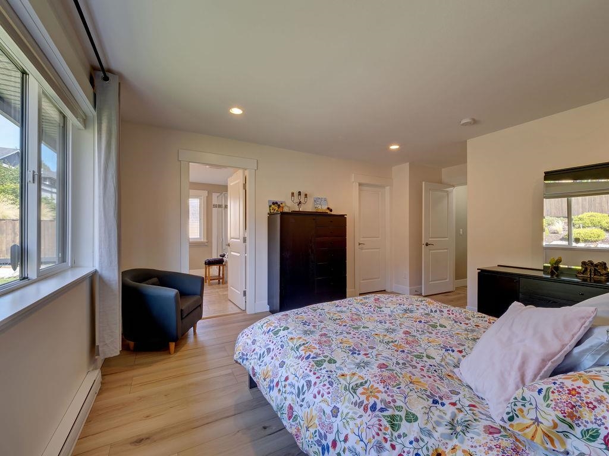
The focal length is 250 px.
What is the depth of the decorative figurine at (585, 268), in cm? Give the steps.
Edges: (585, 260), (585, 279)
Real size ≈ 18.0 cm
Size in the image = 279 − 260 = 19 px
Distance from the camera = focal length × real size ÷ size in the image = 250 × 18.0 ÷ 19 = 236.8 cm
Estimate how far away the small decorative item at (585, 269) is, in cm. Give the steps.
Edges: (576, 273), (595, 273)
Real size ≈ 17.5 cm
Size in the image = 595 − 576 = 19 px
Distance from the camera = focal length × real size ÷ size in the image = 250 × 17.5 ÷ 19 = 230.3 cm
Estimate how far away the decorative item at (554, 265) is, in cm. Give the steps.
Edges: (557, 257), (552, 276)
Real size ≈ 20.5 cm
Size in the image = √((557 − 552)² + (276 − 257)²) = 20 px
Distance from the camera = focal length × real size ÷ size in the image = 250 × 20.5 ÷ 20 = 256.2 cm
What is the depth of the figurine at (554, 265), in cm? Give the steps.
Edges: (555, 258), (555, 277)
Real size ≈ 19.2 cm
Size in the image = 277 − 258 = 19 px
Distance from the camera = focal length × real size ÷ size in the image = 250 × 19.2 ÷ 19 = 252.6 cm
